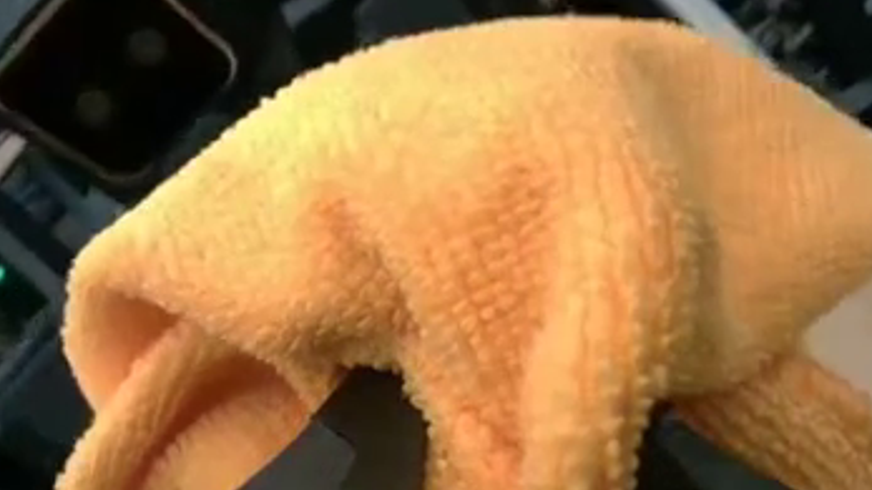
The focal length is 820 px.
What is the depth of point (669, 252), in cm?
8.0
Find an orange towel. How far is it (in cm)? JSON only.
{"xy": [544, 212], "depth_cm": 8.3}
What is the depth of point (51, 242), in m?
4.404
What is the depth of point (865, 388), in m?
0.347
